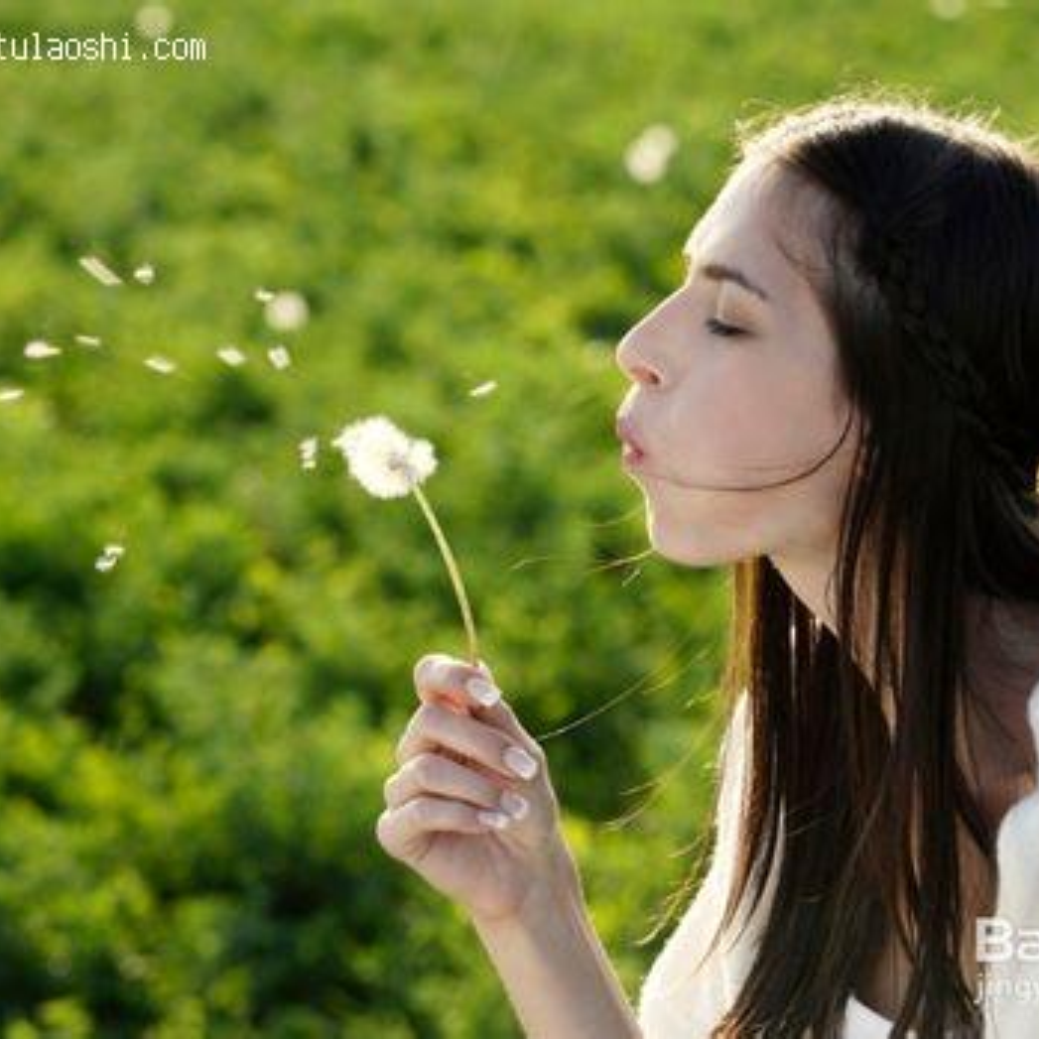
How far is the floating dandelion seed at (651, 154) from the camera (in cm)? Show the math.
Opposite edges: (664, 124), (636, 182)
Real size ≈ 22.1 cm
Apparent size = √((664 − 636)² + (182 − 124)²) = 64 px
Focal length ≈ 2420 px
Depth = focal length × real size ÷ apparent size = 2420 × 22.1 ÷ 64 = 835.7 cm
